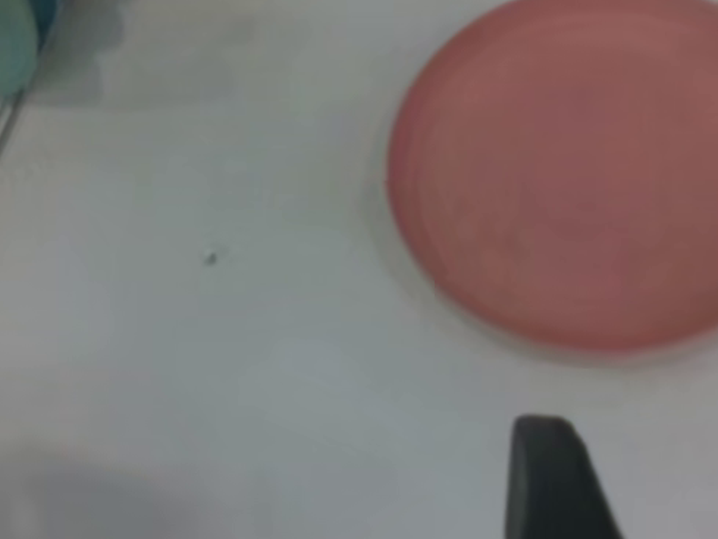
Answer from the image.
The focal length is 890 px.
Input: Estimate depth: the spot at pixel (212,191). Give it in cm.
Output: 50.4cm
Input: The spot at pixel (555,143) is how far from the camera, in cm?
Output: 46.8cm
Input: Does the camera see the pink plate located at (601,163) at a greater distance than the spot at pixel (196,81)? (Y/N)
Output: N
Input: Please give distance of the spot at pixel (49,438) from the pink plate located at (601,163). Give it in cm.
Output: 31.7cm
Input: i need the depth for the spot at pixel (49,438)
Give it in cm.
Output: 46.3cm
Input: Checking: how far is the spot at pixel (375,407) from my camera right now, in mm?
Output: 434mm
